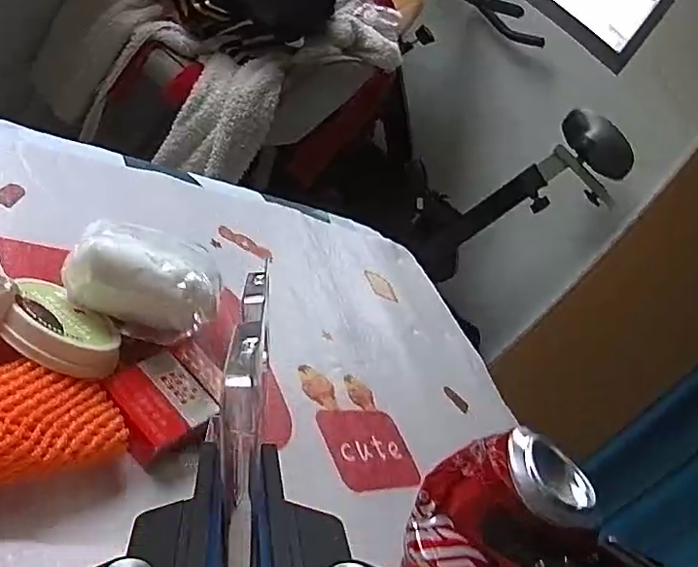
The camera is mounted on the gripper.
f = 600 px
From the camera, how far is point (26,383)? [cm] 27.8 cm
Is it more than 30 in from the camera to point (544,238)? Yes
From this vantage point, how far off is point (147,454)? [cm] 32.4 cm
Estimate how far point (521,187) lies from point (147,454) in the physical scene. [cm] 128.4 cm
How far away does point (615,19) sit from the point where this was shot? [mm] 1573 mm
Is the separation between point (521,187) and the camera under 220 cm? Yes
